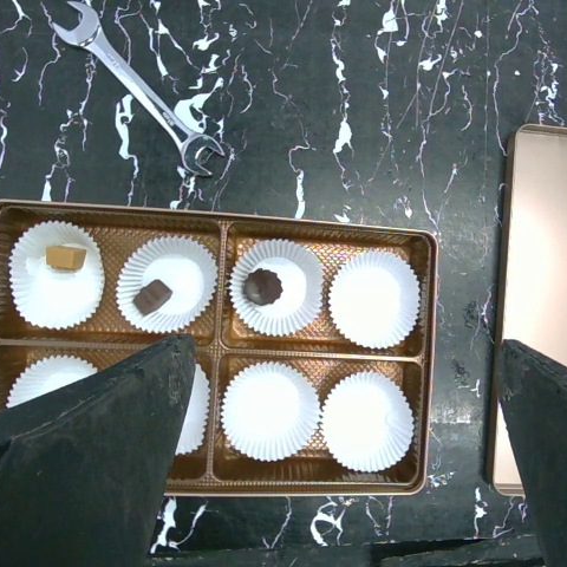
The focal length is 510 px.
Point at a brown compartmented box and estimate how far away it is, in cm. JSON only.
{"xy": [423, 354], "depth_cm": 39.1}
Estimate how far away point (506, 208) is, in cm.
44.7
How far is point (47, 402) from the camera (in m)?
0.093
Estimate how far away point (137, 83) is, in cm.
40.9
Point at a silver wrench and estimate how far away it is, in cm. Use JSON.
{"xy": [143, 90], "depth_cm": 40.9}
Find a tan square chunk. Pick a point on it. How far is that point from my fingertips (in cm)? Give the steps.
Where the fingertips would meet: at (342, 349), depth ~ 14.9 cm
Tan square chunk: at (66, 256), depth ~ 37.9 cm
Forward = object depth - fingertip depth = 37.9 - 14.9 = 23.0 cm
Right of the fingertips ~ -21.0 cm
Down from the fingertips ~ -4.1 cm
Straight-line distance = sqrt(forward**2 + right**2 + down**2) = sqrt(23.0**2 + (-21.0)**2 + (-4.1)**2) = 31.4 cm
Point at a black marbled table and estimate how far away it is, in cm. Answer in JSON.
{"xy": [390, 95], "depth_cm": 43.9}
